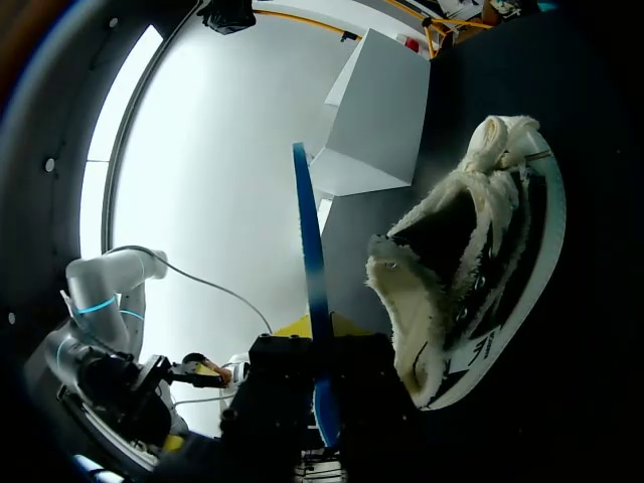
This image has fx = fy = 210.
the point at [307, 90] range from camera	1.3 m
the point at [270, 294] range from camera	1.6 m
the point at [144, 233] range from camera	1.3 m
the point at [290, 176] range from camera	1.4 m
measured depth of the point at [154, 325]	1.4 m
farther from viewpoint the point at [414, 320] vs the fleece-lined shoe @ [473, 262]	The point at [414, 320]
